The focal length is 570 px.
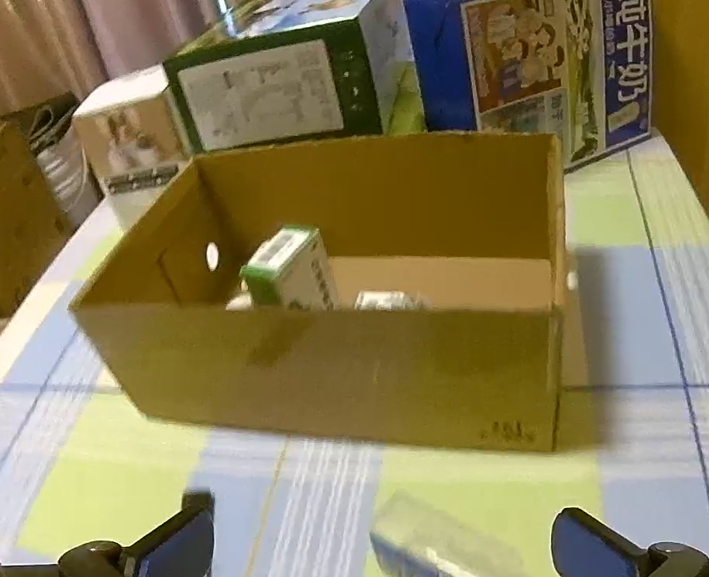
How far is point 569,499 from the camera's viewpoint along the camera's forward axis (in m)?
0.33

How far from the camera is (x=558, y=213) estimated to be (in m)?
0.35

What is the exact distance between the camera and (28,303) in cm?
67.0

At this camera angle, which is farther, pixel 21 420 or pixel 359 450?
pixel 21 420

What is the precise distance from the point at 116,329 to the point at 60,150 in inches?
54.65

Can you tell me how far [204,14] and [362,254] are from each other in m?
1.22

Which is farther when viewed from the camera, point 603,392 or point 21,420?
point 21,420

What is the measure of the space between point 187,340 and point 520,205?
296 mm

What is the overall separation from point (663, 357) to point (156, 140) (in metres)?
0.56

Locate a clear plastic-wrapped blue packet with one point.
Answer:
(451, 574)

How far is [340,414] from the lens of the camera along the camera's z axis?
38.9 cm

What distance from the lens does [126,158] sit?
2.119 ft

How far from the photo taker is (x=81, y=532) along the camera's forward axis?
0.39 metres

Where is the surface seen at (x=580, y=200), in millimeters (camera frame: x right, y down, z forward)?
(239, -99, 585)

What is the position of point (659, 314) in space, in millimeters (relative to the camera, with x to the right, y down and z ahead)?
(254, 15, 440)

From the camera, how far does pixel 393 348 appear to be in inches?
12.95

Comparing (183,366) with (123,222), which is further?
(123,222)

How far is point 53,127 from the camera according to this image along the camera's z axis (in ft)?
4.85
